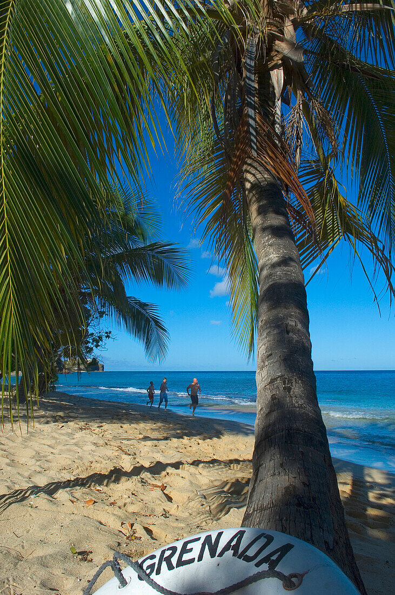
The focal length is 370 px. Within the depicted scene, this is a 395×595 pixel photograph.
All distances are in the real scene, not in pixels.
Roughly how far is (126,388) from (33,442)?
3836 centimetres

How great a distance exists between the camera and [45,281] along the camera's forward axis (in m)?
1.75

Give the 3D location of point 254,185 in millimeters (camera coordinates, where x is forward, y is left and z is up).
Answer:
(3062, -478, 936)

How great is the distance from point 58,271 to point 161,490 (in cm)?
279

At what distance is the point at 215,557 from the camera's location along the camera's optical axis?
102 cm

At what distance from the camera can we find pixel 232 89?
3361mm

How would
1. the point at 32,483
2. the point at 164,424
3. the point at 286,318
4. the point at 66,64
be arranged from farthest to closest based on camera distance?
the point at 164,424 → the point at 32,483 → the point at 286,318 → the point at 66,64

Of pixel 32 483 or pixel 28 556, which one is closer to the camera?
pixel 28 556

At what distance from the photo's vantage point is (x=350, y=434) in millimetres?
12188

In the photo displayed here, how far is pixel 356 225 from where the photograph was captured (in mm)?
3684

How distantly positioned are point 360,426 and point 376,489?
33.1ft

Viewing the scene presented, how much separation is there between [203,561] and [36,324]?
49.9 inches

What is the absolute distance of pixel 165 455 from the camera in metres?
4.97

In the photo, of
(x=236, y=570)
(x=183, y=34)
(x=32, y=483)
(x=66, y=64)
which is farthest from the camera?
(x=32, y=483)

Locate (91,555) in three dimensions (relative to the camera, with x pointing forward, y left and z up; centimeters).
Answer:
(235, 68, -165)

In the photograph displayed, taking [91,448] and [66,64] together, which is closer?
[66,64]

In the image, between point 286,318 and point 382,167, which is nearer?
point 286,318

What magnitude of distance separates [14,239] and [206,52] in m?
2.91

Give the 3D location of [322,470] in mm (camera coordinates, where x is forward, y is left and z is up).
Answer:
(1465, -500, -689)

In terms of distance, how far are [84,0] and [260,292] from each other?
1716mm

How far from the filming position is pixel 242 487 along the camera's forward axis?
4016 millimetres

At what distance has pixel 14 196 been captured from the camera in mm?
1624

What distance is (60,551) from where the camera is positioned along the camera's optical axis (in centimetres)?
235
